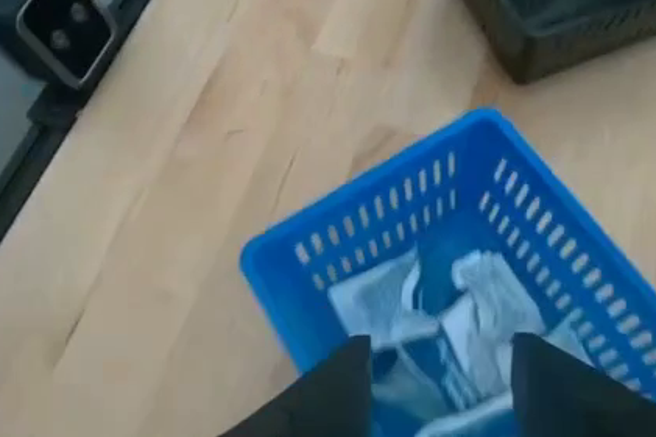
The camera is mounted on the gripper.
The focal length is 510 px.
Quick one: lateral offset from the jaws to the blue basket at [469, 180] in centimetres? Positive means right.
+2.0
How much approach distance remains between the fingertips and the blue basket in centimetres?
12.6
